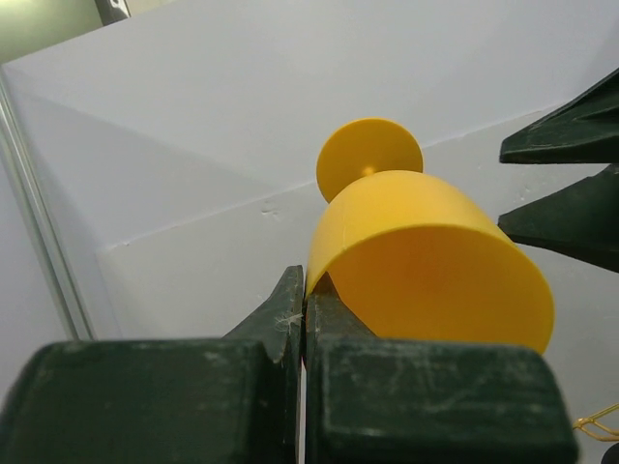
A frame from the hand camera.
Depth comparison between the point at (552, 355) and the point at (538, 213): which is farther?
Answer: point at (552, 355)
The point at (49, 120) is further than the point at (290, 341) by how much? (Unit: inches) Number only.
Answer: 21.5
What's the z-distance of the point at (397, 449) from the camera? (Unit: inches) Number only.
Answer: 1.2
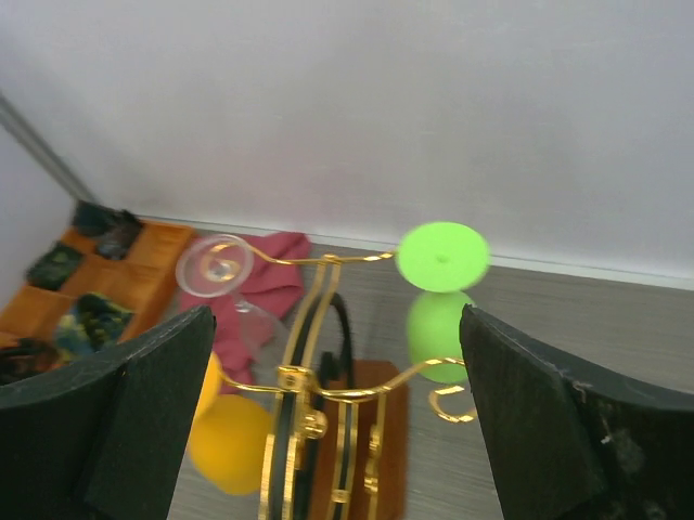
Depth comparison between the point at (632, 395) and the point at (377, 407): which is farther?
Answer: point at (377, 407)
What's the z-distance of the point at (599, 295) from the camera? (Unit: inches) Number only.
Answer: 23.0
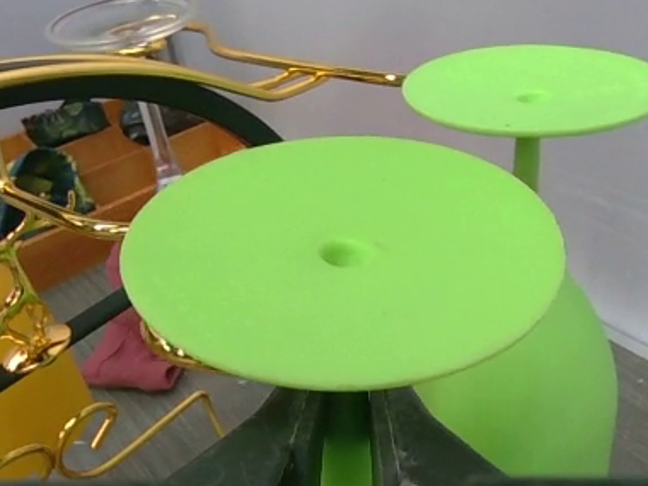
Depth comparison between the point at (379, 81) and the point at (234, 249): which is farther?
Answer: point at (379, 81)
What's the z-distance of the point at (432, 82) from the camera? (Unit: inches) Number only.
Answer: 7.9
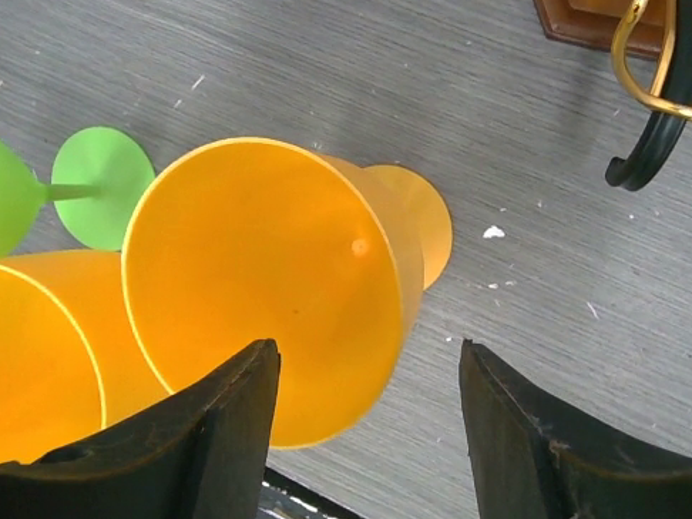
Depth comparison between the point at (413, 36) and the point at (40, 230): which is farther?
Answer: point at (40, 230)
What's the z-distance of the point at (26, 374) from the camera? (Unit: inches) Number only.
Answer: 9.3
